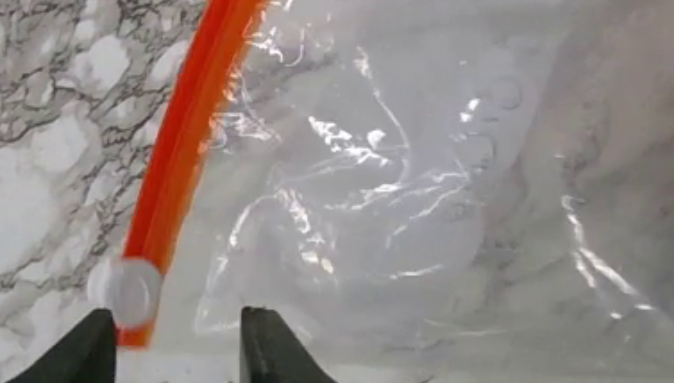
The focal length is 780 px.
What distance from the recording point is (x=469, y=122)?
10.72 inches

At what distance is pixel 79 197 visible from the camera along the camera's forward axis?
0.332 meters

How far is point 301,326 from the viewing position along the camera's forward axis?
298 mm

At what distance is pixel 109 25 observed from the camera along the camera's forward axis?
1.054 ft

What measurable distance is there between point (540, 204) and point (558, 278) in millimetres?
25

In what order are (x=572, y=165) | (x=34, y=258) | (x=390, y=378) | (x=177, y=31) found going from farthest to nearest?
1. (x=34, y=258)
2. (x=177, y=31)
3. (x=390, y=378)
4. (x=572, y=165)

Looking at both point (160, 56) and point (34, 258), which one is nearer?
point (160, 56)

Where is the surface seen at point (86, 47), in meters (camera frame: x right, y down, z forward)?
(-0.108, -0.063, 0.326)

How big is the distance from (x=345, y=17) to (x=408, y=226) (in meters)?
0.078

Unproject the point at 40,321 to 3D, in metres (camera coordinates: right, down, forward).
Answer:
(-0.139, 0.061, 0.344)

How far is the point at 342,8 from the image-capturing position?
28.5 centimetres

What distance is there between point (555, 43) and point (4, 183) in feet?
0.801

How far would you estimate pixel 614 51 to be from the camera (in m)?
0.256

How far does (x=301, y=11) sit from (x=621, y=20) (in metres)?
0.107

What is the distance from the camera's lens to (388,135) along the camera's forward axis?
0.282 m

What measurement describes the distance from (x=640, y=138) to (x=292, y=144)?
0.116m

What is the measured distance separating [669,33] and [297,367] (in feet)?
0.623

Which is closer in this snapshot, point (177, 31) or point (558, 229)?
point (558, 229)

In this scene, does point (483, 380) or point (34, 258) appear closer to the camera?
point (483, 380)

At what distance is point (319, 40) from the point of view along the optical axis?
28.9 cm

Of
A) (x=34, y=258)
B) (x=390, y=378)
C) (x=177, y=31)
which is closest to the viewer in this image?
(x=390, y=378)

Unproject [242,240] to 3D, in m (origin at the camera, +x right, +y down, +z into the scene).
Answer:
(-0.038, 0.019, 0.305)

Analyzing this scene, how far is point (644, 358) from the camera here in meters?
0.257
